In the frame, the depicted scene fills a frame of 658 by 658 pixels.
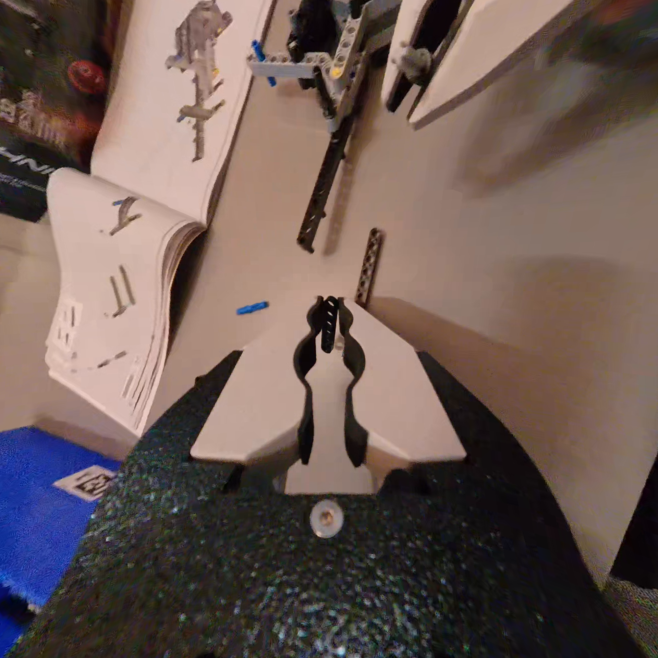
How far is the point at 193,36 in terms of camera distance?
0.21 meters

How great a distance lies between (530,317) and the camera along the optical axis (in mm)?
158

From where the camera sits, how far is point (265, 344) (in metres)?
0.10

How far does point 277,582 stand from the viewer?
0.140 ft

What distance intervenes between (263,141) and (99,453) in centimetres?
30.5

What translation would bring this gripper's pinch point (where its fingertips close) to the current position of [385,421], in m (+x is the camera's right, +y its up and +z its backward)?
(0.015, -0.039, 0.080)

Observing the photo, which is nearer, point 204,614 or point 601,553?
point 204,614

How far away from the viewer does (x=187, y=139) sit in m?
0.21

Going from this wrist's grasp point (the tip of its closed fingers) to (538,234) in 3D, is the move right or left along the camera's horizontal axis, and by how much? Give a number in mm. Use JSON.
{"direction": "right", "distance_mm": 118}

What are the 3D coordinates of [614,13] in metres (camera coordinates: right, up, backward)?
(0.097, 0.107, -0.094)

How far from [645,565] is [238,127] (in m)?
0.41

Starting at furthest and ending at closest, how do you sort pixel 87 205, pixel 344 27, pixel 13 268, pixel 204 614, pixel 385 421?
pixel 13 268 > pixel 87 205 > pixel 344 27 > pixel 385 421 > pixel 204 614

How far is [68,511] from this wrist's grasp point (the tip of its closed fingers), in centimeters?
22.2

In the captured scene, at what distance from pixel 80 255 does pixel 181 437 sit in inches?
10.00

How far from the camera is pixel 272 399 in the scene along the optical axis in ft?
0.26

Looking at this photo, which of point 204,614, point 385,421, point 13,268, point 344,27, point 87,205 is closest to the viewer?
point 204,614

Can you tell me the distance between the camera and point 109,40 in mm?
228

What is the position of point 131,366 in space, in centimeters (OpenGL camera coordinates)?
(-17.2, -3.2, -24.0)

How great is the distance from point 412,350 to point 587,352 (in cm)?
12.5

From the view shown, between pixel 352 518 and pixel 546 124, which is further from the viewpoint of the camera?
pixel 546 124

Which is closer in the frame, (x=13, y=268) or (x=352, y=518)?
(x=352, y=518)

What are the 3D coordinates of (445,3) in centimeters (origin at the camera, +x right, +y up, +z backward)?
(3.2, 8.9, -7.5)

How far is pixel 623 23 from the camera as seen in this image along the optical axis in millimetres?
141

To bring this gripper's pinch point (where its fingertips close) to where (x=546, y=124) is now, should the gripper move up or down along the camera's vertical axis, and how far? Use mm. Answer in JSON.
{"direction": "up", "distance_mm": 99}

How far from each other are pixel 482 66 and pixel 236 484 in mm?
122

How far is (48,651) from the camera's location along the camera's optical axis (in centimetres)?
3.9

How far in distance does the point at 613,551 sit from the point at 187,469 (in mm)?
227
